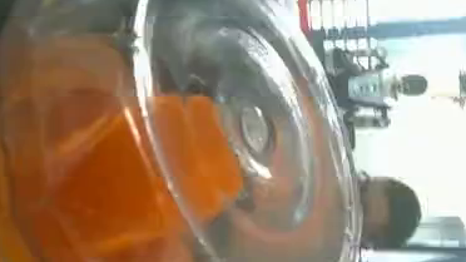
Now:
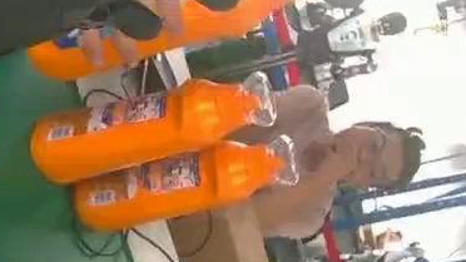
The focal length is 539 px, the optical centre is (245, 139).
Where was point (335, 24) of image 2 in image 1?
[358, 73]
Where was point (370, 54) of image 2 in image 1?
[385, 110]
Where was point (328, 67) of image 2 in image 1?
[342, 112]
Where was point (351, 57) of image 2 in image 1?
[366, 107]
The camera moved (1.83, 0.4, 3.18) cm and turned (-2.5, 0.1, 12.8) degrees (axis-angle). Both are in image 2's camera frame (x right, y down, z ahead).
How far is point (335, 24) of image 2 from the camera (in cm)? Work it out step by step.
In image 1: (358, 73)
Lens distortion: small
Corrected for the turn = (358, 73) rotated by (2.5, -0.1, -12.8) degrees = (338, 26)
Parallax in x = 338 − 335 = 3 px, too small to triangulate
Depth ≈ 309.7 cm
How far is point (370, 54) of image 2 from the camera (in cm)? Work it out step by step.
In image 1: (385, 110)
Lens distortion: small
Corrected for the turn = (385, 110) rotated by (2.5, -0.1, -12.8) degrees = (372, 56)
Parallax in x = 372 − 370 = 2 px, too small to triangulate
Depth ≈ 304.5 cm
